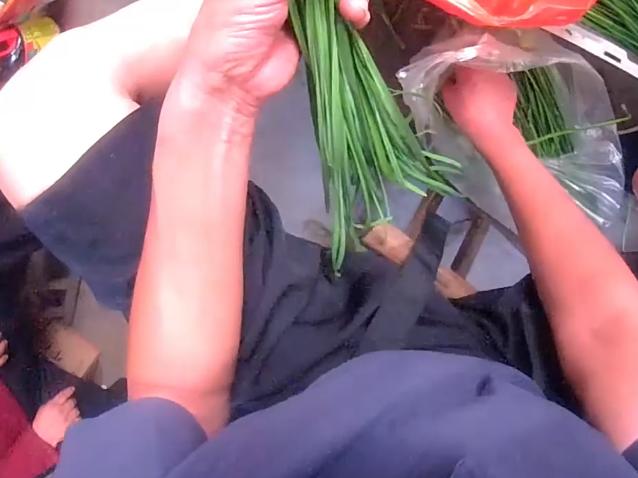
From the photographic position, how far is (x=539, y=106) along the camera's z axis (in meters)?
0.486

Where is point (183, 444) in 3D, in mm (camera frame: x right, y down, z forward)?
(-82, 121, 222)

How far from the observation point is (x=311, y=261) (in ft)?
1.191

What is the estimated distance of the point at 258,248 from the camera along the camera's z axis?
329 millimetres

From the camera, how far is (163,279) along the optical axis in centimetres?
25.7

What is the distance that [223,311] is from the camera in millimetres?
285

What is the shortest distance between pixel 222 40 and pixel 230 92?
33 millimetres

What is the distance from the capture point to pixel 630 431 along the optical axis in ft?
0.610

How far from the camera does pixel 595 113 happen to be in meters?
0.439

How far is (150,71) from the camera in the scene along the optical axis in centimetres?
29.2

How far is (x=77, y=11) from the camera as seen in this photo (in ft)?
1.983

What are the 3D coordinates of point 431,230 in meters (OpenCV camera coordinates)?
(0.114, -0.008, 0.423)

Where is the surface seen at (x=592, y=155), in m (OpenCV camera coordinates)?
(0.350, -0.103, 0.461)
